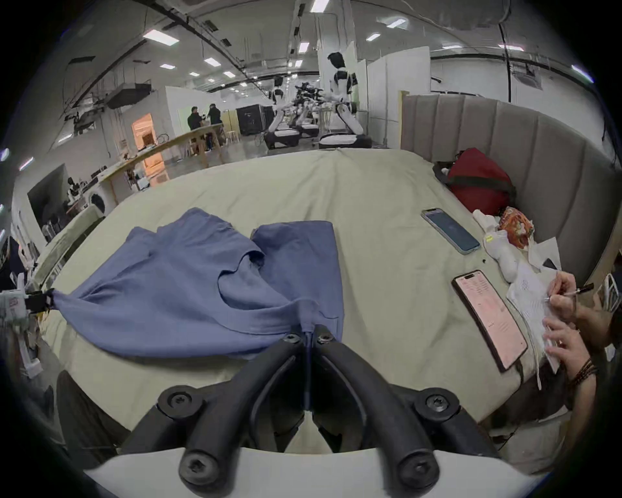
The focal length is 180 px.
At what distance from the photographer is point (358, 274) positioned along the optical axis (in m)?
0.253

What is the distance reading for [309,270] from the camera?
0.726 feet

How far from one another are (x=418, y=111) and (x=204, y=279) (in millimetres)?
1057

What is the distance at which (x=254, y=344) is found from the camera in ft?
0.480

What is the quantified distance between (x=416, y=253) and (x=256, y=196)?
1.373 feet

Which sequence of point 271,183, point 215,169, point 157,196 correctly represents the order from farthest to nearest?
1. point 215,169
2. point 157,196
3. point 271,183

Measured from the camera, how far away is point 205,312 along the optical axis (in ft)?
0.556

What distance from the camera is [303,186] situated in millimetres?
505

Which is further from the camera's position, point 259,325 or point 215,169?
point 215,169

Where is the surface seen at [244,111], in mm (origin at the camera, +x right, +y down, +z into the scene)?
(-2512, -5191, 5409)

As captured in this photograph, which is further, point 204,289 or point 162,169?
point 162,169

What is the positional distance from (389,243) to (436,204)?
234 mm

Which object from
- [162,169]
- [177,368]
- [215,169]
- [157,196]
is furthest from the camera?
[162,169]

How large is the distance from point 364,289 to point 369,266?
0.146 feet

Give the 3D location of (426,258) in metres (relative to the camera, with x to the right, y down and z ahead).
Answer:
(0.188, 0.016, 0.264)

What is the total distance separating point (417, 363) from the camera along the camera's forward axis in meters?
0.150

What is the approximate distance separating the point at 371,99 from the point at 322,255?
392.3 cm

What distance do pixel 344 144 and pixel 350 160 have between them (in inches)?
64.69

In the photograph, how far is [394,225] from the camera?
1.104ft

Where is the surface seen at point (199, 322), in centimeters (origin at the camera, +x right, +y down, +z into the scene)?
(-11.8, 7.8, 16.2)

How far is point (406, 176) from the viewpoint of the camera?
1.771ft

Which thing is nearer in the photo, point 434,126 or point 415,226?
point 415,226

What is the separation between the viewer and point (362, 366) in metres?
0.067
